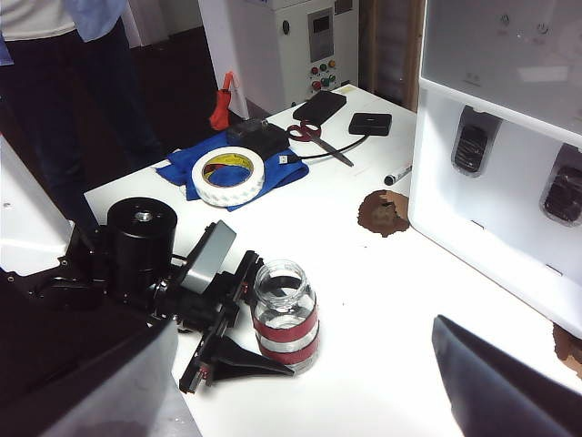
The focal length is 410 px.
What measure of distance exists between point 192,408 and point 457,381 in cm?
41.8

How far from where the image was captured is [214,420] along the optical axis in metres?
0.422

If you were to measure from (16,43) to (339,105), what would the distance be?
87.4 centimetres

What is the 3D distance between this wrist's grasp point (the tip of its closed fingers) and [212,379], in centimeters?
32.7

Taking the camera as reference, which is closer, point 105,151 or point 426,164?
point 426,164

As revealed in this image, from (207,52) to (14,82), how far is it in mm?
2517

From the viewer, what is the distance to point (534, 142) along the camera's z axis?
395mm

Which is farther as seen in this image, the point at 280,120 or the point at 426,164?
the point at 280,120

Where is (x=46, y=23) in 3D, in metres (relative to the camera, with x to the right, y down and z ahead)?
(-0.653, -0.509, 1.084)

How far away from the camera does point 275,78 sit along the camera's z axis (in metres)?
2.181

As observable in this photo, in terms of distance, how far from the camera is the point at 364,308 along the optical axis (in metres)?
0.497

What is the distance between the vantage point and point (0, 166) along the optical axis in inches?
13.73

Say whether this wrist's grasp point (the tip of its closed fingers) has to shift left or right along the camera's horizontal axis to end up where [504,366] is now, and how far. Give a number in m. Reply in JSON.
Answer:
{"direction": "right", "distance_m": 0.047}

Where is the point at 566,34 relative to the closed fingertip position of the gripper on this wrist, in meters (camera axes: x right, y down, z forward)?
(0.206, -0.171, 0.205)

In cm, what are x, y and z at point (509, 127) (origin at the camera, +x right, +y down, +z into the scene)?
(20.8, -8.8, 40.5)

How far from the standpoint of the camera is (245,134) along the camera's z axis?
0.738 m

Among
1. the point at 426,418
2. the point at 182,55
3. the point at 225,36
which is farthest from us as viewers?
the point at 182,55

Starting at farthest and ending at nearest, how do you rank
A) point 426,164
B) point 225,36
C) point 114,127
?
1. point 225,36
2. point 114,127
3. point 426,164

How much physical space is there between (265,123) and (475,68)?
17.70 inches

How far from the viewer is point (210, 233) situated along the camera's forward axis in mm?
390

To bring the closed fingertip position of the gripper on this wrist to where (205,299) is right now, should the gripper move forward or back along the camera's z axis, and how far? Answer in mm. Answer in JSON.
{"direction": "forward", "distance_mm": 310}

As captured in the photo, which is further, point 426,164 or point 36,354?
point 36,354

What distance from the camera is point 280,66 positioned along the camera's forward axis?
81.78 inches

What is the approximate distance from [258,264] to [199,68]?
3.087 metres

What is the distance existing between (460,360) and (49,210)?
40.8 centimetres

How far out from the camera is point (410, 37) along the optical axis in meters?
2.303

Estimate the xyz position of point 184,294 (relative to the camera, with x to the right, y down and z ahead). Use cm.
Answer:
(-10.8, 7.4, 39.9)
